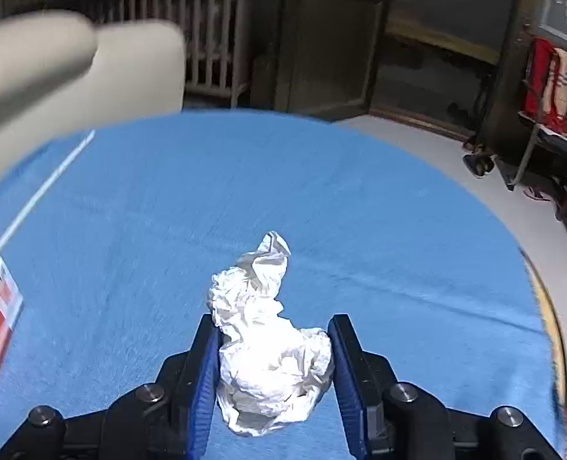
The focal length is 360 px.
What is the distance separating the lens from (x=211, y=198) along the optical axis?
49.2 centimetres

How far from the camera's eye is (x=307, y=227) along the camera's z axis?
1.528ft

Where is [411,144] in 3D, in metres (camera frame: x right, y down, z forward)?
(0.868, -0.573, 2.299)

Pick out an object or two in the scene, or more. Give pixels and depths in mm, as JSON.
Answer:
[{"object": "blue cloth", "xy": [331, 211], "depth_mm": 498}]

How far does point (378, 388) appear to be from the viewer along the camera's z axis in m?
0.082

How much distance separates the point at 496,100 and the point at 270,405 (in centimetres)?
278.3

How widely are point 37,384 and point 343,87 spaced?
7.810 ft

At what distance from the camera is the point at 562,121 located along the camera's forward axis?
6.042 ft

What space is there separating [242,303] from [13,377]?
30.0cm

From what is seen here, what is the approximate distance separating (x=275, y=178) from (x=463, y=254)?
29.8 centimetres

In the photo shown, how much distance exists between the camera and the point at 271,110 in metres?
2.006

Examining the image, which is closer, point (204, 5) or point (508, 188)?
point (204, 5)

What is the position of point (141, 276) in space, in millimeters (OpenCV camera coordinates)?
(-152, 50, 367)

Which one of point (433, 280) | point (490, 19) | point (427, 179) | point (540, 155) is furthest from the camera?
point (540, 155)

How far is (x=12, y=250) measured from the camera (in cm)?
36.5

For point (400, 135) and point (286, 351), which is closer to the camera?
point (286, 351)

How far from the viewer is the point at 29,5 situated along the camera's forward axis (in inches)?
96.23

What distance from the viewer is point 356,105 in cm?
247.8
